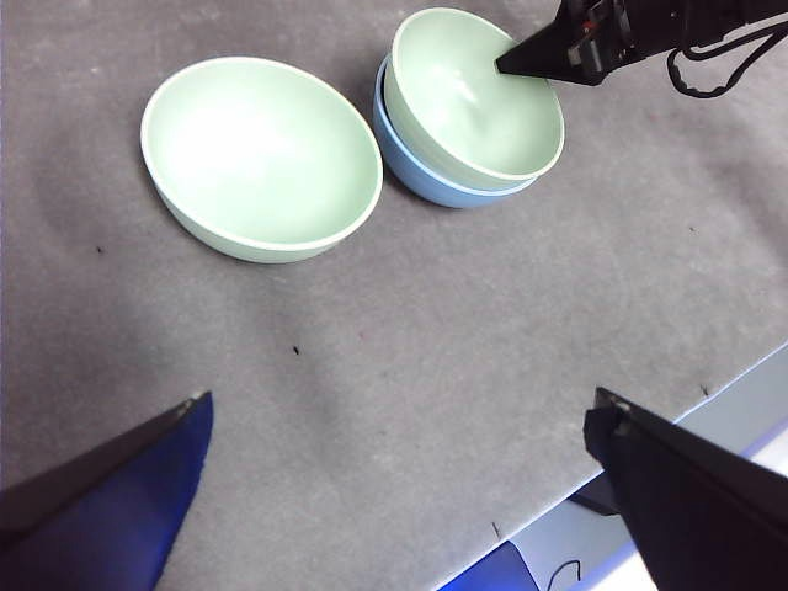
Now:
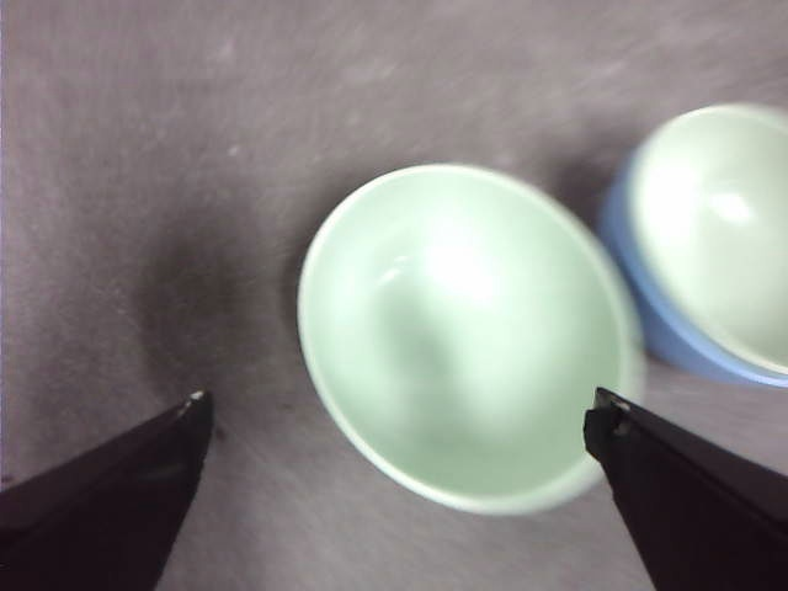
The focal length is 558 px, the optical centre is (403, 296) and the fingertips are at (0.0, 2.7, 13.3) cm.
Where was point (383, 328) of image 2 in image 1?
[214, 176]
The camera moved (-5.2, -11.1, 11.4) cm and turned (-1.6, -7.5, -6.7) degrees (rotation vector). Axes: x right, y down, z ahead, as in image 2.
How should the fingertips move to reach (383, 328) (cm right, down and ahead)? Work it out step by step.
In image 1: (214, 176)
Lens distortion: small
With the camera's turn undone = (214, 176) rotated by (1.6, 7.5, 6.7) degrees = (307, 147)
Disparity in y = 147 - 328 = -181 px
Pixels from centre = 147 - 296 = -149 px
Depth = (focal length * move down - pixels from centre * move ahead) / disparity = (558 * (-11.1) - (-149) * 11.4) / (-181) = (-6193.8 - (-1698.6)) / (-181) = -4495.2 / (-181) = 24.8 cm
Right of the camera = (x - centre x) * depth / focal length = (383 - 403) * 24.8 / 558 = -0.9 cm
Down from the camera = (y - centre y) * depth / focal length = (328 - 296) * 24.8 / 558 = 1.4 cm
Offset = (right, down, depth) - fingertips = (-0.9, 1.4, 24.8) - (0.0, 2.7, 13.3) = (-0.9, -1.3, 11.5) cm
If I closed now, would that point be between the fingertips? no
